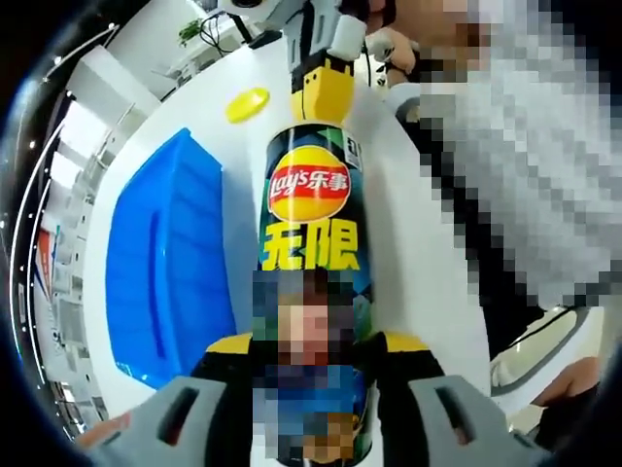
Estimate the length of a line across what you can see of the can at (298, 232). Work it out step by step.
Real size ≈ 5.3 cm
Opposite edges: (258, 236), (366, 228)
Size in pixels = √((366 - 258)² + (236 - 228)²) = 108 px
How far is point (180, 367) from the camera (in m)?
0.08
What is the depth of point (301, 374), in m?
0.07
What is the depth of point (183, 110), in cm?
34.1
